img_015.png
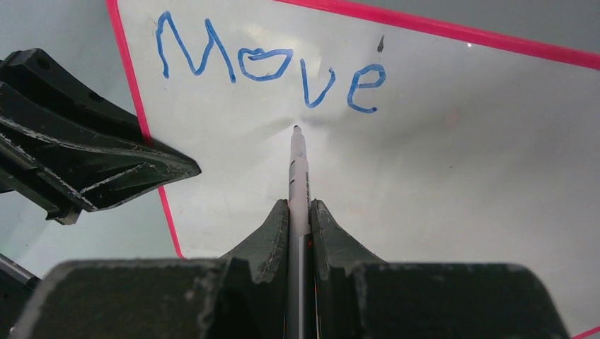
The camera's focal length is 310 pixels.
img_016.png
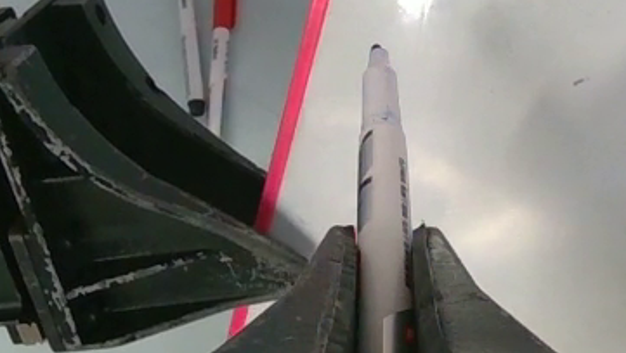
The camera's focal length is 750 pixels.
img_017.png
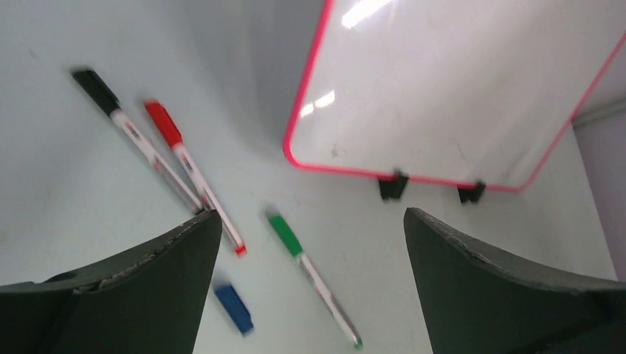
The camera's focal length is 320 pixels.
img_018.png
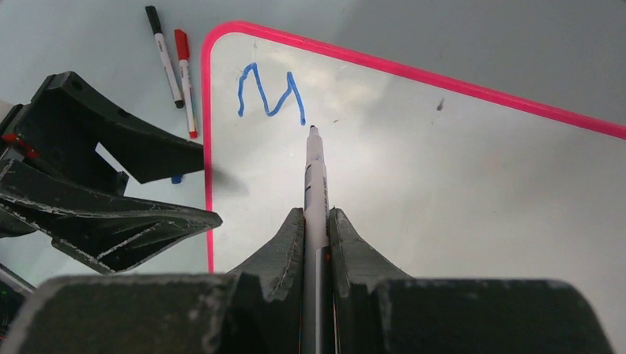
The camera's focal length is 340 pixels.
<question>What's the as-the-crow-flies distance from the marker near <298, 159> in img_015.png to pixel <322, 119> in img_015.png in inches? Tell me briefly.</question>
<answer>About 1.6 inches, straight-line.</answer>
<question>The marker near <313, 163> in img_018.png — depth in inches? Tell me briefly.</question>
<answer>About 6.0 inches.</answer>
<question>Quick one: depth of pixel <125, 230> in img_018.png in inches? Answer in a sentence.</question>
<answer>I'd say 9.0 inches.</answer>
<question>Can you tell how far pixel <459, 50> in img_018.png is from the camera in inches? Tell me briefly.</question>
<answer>Roughly 16.9 inches from the viewpoint.</answer>
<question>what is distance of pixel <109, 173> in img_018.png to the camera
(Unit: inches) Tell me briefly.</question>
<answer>10.1 inches, roughly.</answer>
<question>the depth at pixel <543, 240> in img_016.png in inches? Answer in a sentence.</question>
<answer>It's 9.5 inches away.</answer>
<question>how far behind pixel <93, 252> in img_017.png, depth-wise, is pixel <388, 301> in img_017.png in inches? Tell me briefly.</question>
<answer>4.5 inches behind.</answer>
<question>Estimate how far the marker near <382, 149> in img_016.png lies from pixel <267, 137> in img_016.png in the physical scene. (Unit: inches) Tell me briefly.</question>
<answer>Best guess: 12.1 inches.</answer>
